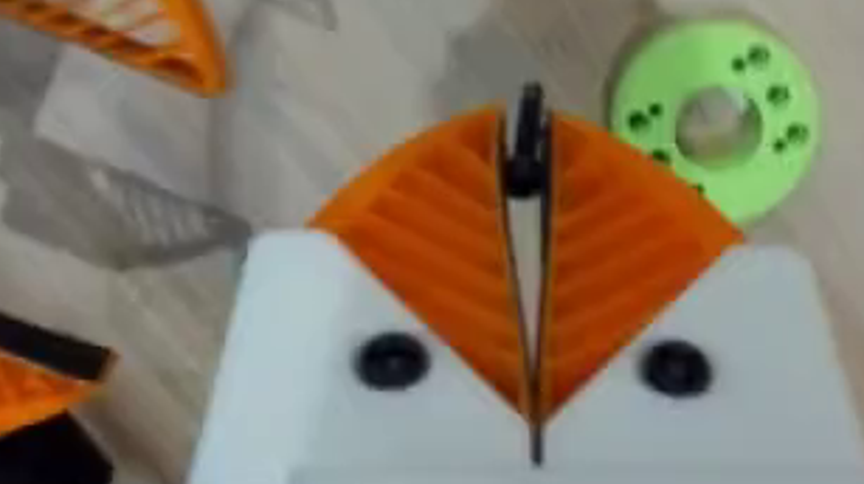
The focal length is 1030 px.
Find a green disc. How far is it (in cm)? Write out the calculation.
Location: (710, 57)
Endpoints: (642, 46), (807, 169)
Size in pixels = sqrt((807 - 642)**2 + (169 - 46)**2) = 206 px
Physical size ~ 9.0 cm
Distance = focal length * physical size / size in pixels = 1030 * 9.0 / 206 = 45.0 cm
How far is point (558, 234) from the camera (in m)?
0.169
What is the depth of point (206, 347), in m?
0.469
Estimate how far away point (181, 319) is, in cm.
46.6
